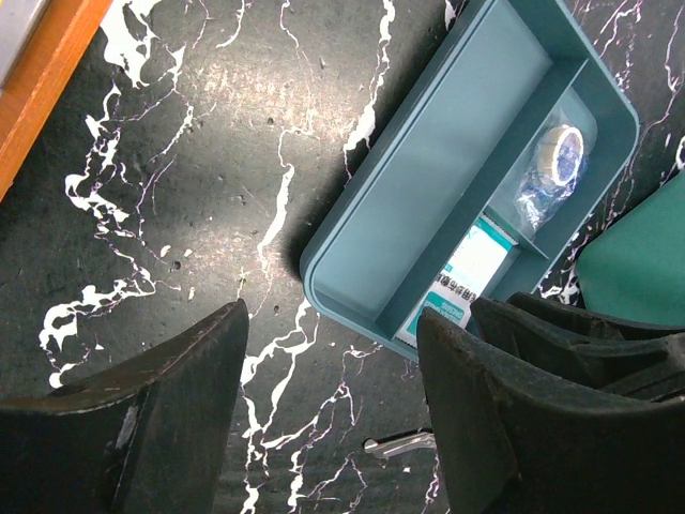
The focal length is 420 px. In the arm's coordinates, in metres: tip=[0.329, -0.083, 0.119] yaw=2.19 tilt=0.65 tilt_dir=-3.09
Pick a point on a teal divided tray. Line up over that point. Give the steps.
Teal divided tray: pixel (515, 63)
Where the gripper would land: (265, 237)
Error right in the image ~ 0.160 m
Error up in the image ~ 0.096 m
Image right, in the arm's axes = (cos(yaw), sin(yaw)) = (cos(2.19), sin(2.19)) = (-0.580, 0.814)
Image up, in the arm's axes = (-sin(yaw), cos(yaw)) = (-0.814, -0.580)
Move = error right * image right + error up * image up = 0.160 * (-0.580, 0.814) + 0.096 * (-0.814, -0.580) = (-0.171, 0.075) m
Target = tip + move = (0.329, -0.083) + (-0.171, 0.075) = (0.158, -0.008) m
Length of the move = sqrt((-0.171)**2 + 0.075**2) = 0.187 m
Lined up before the move (within 0.02 m)? 0.187 >= 0.02, so no
